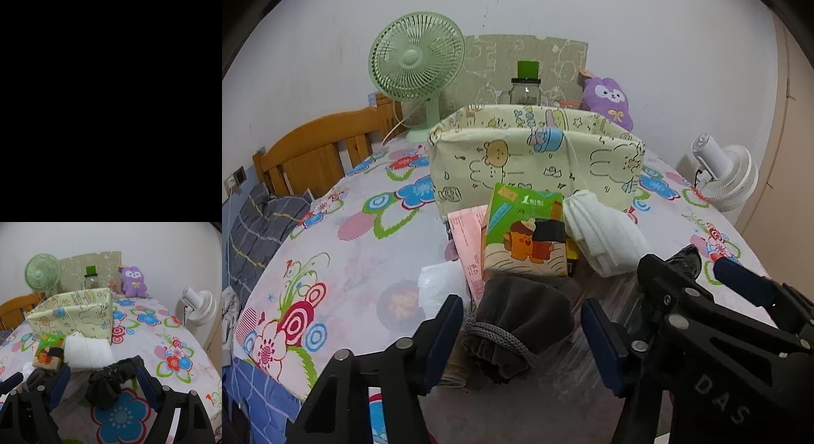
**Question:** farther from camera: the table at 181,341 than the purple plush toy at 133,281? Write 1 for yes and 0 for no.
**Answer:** 0

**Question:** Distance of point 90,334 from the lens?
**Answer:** 0.210 metres

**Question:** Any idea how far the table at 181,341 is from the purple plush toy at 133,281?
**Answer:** 0.405 metres

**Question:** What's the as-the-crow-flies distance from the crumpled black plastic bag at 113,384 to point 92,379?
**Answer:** 0.025 metres

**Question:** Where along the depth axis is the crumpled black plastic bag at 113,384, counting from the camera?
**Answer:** 0.116 metres

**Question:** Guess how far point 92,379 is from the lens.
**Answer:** 0.117 metres

